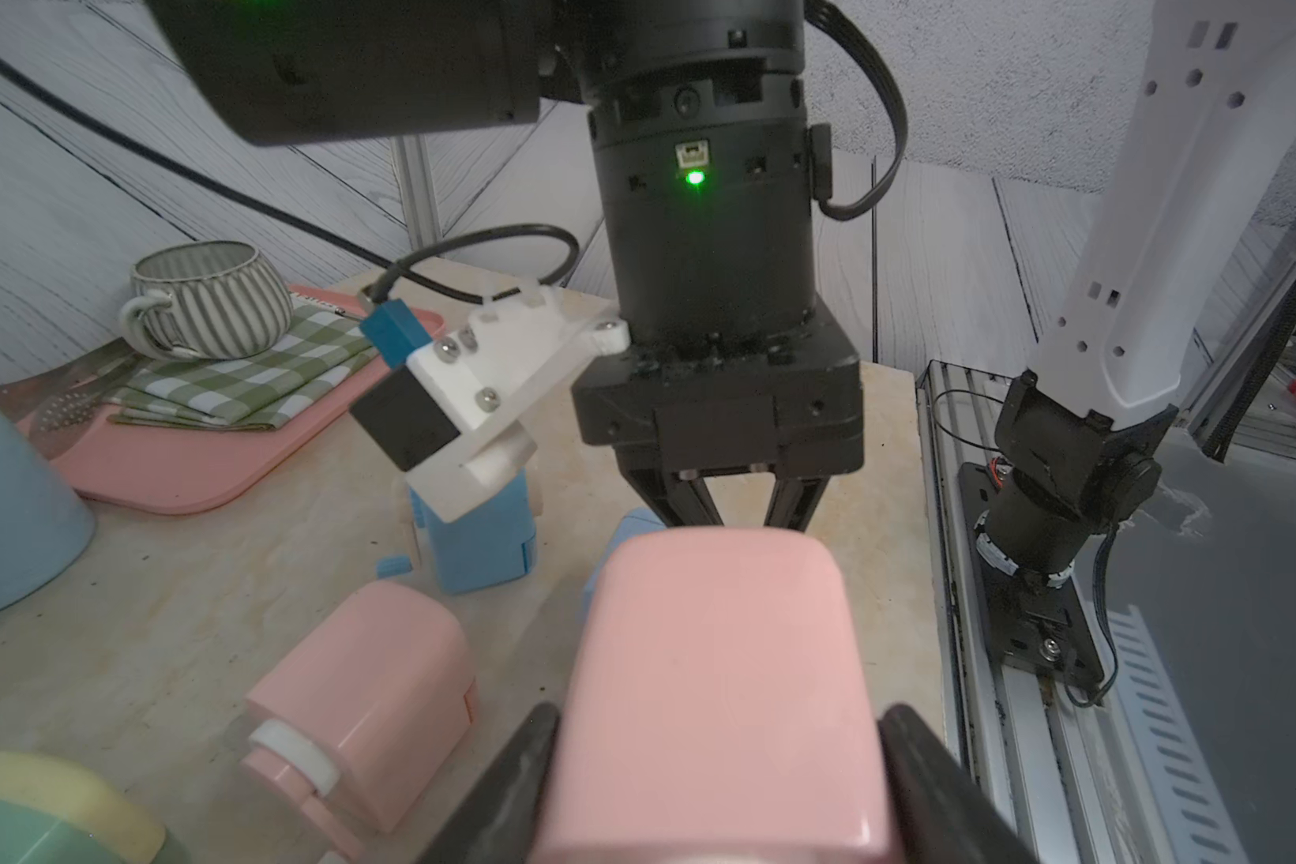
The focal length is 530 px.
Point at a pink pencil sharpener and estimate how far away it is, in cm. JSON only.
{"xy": [365, 704], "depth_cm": 19.6}
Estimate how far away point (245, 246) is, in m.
0.464
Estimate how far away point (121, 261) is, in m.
0.446
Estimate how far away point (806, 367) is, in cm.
11.0
